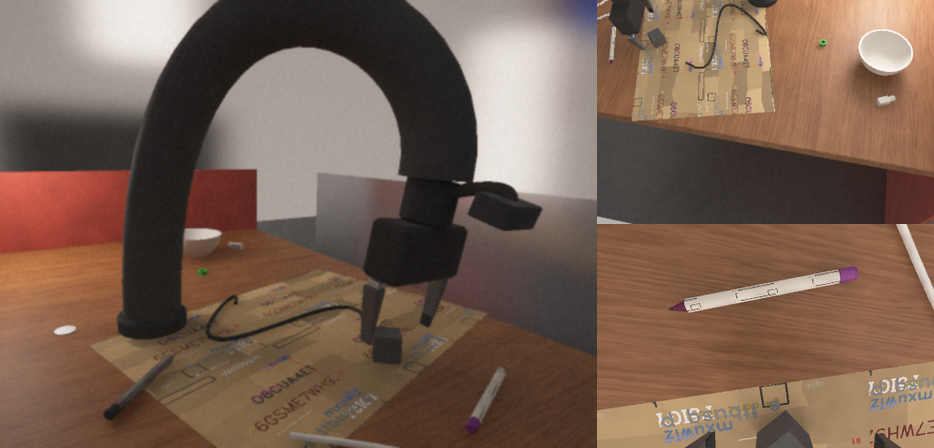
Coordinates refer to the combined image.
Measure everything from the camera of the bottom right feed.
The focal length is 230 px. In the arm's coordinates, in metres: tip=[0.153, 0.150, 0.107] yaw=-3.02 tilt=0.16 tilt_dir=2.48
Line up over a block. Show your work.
Block: at (784, 445)
Where the gripper would land: (793, 435)
Offset right in the image ≈ -0.006 m
Offset up in the image ≈ -0.007 m
Image right, in the arm's axes = (cos(yaw), sin(yaw)) = (cos(-3.02), sin(-3.02)) = (-0.993, -0.121)
Image up, in the arm's axes = (-sin(yaw), cos(yaw)) = (0.121, -0.993)
Move = offset right · image right + offset up · image up = -0.006 · (-0.993, -0.121) + (-0.007) · (0.121, -0.993) = (0.005, 0.008) m
New position = tip + move = (0.153, 0.150) + (0.005, 0.008) = (0.158, 0.158) m
Distance to move = √(0.005² + 0.008²) = 0.009 m
Already lined up (within 0.02 m)? 0.009 < 0.02, so yes
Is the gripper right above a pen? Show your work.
Pen: at (766, 290)
Where the gripper would land: (793, 435)
Offset right in the image ≈ -0.016 m
Offset up in the image ≈ 0.100 m
Image right, in the arm's axes = (cos(yaw), sin(yaw)) = (cos(-3.02), sin(-3.02)) = (-0.993, -0.121)
Image up, in the arm's axes = (-sin(yaw), cos(yaw)) = (0.121, -0.993)
Move = offset right · image right + offset up · image up = -0.016 · (-0.993, -0.121) + 0.100 · (0.121, -0.993) = (0.028, -0.097) m
New position = tip + move = (0.153, 0.150) + (0.028, -0.097) = (0.181, 0.053) m
Distance to move = √(0.028² + (-0.097)²) = 0.101 m
Lined up (within 0.02 m)? 0.101 ≥ 0.02, so no
